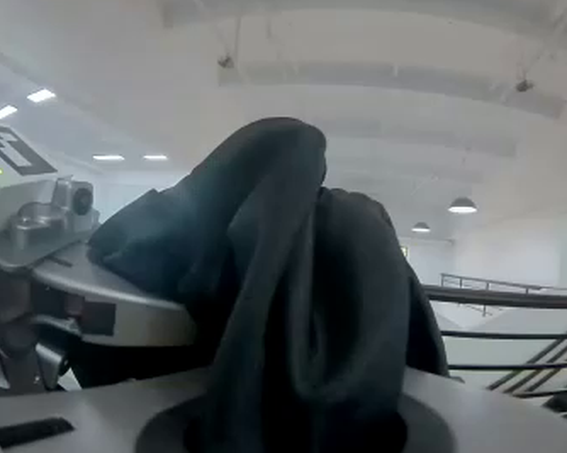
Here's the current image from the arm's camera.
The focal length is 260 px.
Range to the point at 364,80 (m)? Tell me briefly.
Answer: In this image, the depth of the point at 364,80 is roughly 3.316 m.
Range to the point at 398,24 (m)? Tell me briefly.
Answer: In this image, the depth of the point at 398,24 is roughly 2.237 m.
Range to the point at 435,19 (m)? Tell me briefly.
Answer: In this image, the depth of the point at 435,19 is roughly 1.997 m.
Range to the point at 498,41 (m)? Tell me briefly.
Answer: In this image, the depth of the point at 498,41 is roughly 1.895 m.
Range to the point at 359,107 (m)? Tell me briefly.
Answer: In this image, the depth of the point at 359,107 is roughly 3.854 m.
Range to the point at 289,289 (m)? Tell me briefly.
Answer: In this image, the depth of the point at 289,289 is roughly 0.083 m.
